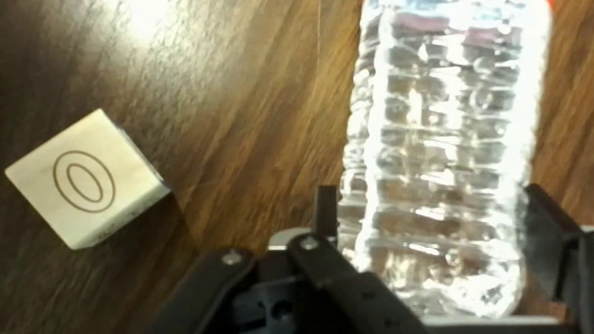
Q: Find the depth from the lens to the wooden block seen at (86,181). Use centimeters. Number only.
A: 14.4
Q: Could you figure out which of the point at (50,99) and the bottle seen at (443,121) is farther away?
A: point at (50,99)
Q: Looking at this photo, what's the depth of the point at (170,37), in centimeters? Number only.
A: 17.9
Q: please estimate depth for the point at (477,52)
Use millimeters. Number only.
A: 132
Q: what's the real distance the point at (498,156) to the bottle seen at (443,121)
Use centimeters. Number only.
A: 1.9
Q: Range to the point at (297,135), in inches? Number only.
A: 7.3
